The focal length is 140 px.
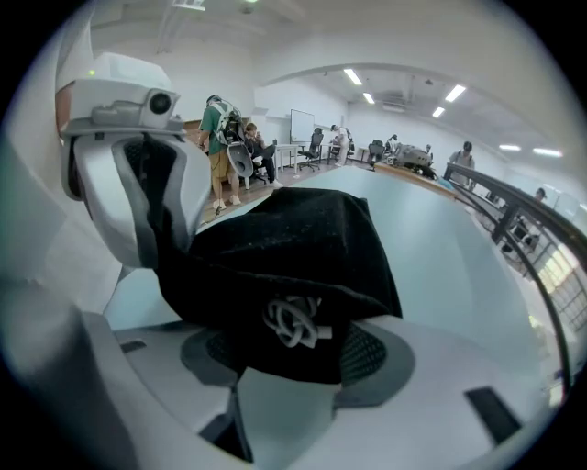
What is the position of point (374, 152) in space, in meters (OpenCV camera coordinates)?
(2.611, -2.743, 3.754)

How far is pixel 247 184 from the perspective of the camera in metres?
2.56

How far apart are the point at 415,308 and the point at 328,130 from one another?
20.977 feet

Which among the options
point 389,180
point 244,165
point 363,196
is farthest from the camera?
point 244,165

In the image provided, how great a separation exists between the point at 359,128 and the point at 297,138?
11.303 feet

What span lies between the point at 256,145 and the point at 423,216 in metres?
3.07

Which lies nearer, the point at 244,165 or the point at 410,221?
the point at 410,221

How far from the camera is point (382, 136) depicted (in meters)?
4.58

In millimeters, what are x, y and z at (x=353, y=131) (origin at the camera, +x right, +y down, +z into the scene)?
(2586, -4619, 4965)

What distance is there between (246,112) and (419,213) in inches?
139.06

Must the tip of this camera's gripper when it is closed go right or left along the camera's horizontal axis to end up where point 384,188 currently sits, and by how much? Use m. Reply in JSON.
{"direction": "right", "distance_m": 0.397}

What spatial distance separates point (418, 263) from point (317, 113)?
5748mm

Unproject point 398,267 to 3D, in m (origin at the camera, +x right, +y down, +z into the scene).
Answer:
(0.180, 0.054, 0.205)

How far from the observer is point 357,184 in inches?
21.12

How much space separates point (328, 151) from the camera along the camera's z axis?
16.328ft

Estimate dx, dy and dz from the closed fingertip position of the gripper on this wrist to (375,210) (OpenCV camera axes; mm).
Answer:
(238, -127, 253)

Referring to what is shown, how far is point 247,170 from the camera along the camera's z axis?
1.91 meters

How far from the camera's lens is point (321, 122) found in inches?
166.28

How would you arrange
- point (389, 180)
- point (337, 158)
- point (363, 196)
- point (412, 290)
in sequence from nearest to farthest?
point (412, 290) < point (363, 196) < point (389, 180) < point (337, 158)

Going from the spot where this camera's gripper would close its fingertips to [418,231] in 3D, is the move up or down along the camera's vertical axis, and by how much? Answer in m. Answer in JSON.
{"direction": "up", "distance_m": 0.066}

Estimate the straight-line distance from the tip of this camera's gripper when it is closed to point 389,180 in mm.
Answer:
832

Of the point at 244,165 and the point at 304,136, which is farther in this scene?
the point at 304,136

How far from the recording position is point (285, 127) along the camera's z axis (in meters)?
3.27

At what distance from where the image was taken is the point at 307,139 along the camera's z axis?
399.1 cm

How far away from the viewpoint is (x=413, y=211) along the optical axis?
374 millimetres

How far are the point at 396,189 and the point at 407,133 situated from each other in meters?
6.79

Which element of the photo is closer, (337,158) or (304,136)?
(304,136)
